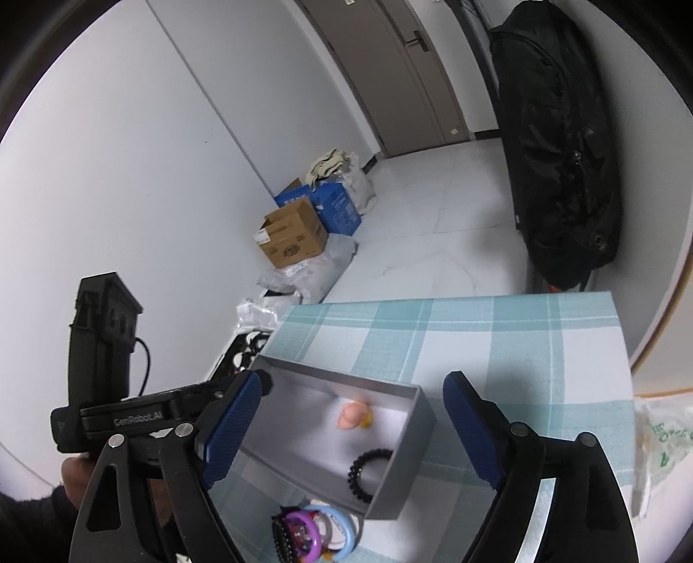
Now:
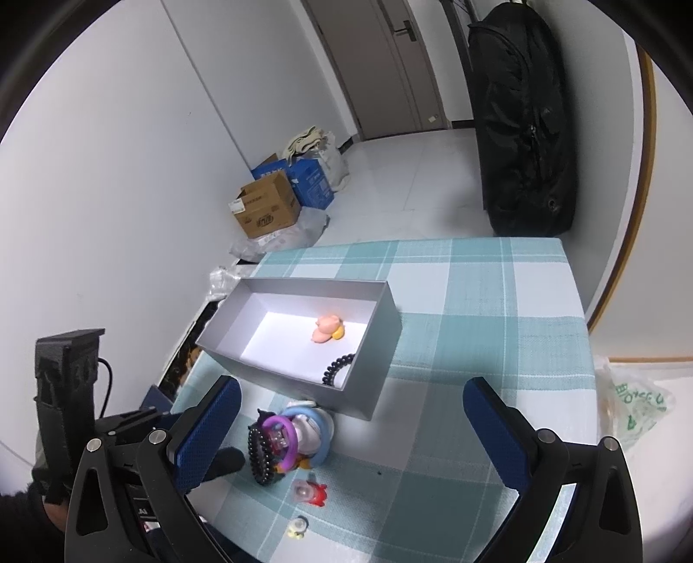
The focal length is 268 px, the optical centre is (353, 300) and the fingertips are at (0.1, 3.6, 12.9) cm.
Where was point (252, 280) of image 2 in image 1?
[271, 357]
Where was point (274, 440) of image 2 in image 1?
[297, 535]
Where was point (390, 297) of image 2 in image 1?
[424, 400]
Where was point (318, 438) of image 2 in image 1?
[342, 535]
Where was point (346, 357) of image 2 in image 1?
[373, 452]
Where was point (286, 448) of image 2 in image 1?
[310, 542]
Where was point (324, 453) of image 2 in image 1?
[348, 550]
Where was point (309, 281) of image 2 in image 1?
[334, 373]
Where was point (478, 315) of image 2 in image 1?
[522, 403]
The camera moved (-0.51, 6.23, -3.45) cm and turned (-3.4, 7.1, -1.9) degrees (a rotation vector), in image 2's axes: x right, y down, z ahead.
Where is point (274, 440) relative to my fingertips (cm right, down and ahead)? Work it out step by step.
In image 1: (297, 535)
Lens distortion: too large to triangulate
Depth by eye ≈ 18.2 cm
Right of the camera ≈ -6.1 cm
Down from the camera ≈ 10.9 cm
Offset = (right, down, depth) - fingertips = (-6.1, 10.9, 18.2) - (0.1, 3.6, 12.9) = (-6.2, 7.3, 5.3) cm
Is that point where the fingertips would close? no
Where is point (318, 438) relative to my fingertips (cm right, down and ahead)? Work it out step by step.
In image 1: (342, 535)
Lens distortion: too large to triangulate
Depth by eye ≈ 18.8 cm
Right of the camera ≈ -2.7 cm
Down from the camera ≈ 10.8 cm
Offset = (right, down, depth) - fingertips = (-2.7, 10.8, 18.8) - (0.1, 3.6, 12.9) = (-2.8, 7.2, 5.9) cm
Is that point where the fingertips would close? no
